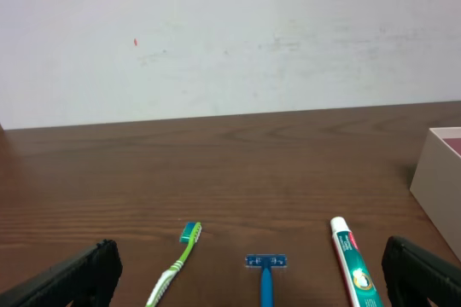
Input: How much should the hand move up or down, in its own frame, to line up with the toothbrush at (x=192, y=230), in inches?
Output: down 5.8
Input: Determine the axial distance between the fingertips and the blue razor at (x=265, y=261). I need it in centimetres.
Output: 13.3
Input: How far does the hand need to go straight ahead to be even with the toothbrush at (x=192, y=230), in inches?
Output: 7.0
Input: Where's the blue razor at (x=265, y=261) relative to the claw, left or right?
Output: right
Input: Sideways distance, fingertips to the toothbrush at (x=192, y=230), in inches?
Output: left 2.3
